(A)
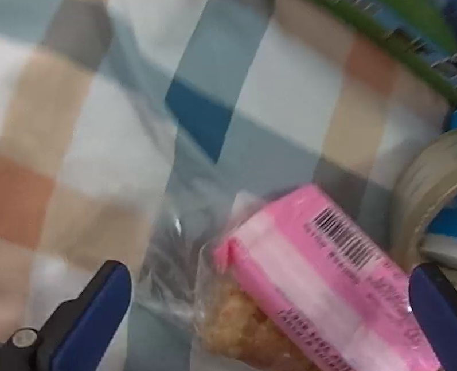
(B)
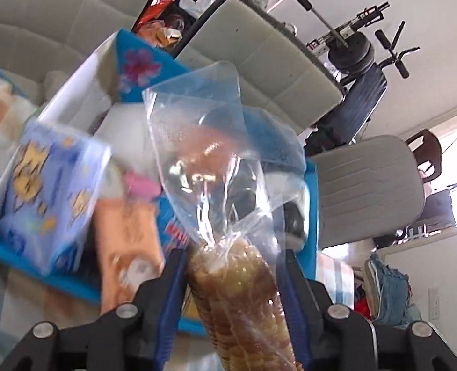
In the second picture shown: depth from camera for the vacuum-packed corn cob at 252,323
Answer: 109 mm
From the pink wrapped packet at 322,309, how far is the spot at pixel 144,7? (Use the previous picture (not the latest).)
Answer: 130 mm
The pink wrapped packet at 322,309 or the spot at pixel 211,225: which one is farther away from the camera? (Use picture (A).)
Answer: the spot at pixel 211,225
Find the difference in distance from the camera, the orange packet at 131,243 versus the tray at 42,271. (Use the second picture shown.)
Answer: 38 mm
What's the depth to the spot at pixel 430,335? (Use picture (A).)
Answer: 81 mm
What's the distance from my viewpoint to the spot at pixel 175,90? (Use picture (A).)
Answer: 131 mm
